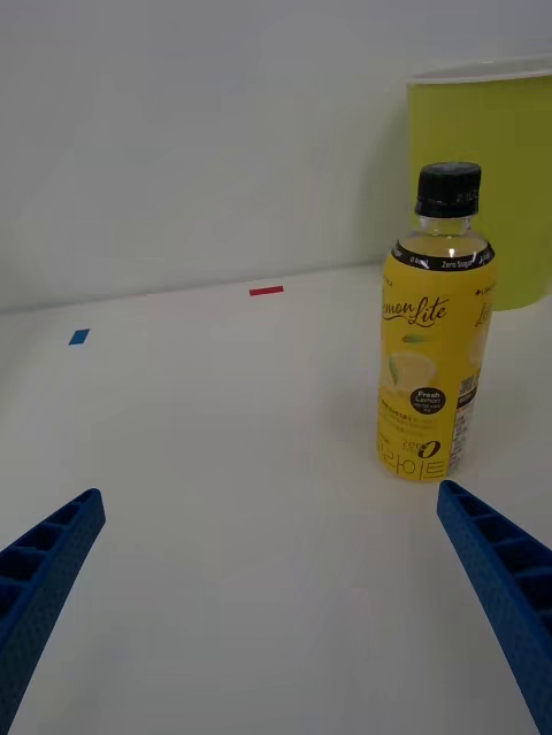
Query: At what distance from the camera does the bottle at pixel 434,356 appear?
Result: 26.0 centimeters
Query: what is distance of pixel 253,79 to the camera
Result: 50.6 centimeters
Query: pixel 407,573 or pixel 326,339 nearer to camera
Result: pixel 407,573
Query: From where the camera stands, is pixel 477,52 or pixel 309,474 closer?
Result: pixel 309,474
Query: Depth to pixel 462,30, please.
Result: 49.3 centimeters
Query: Tell me the distance between the camera and pixel 390,385.
Result: 29.0 centimeters
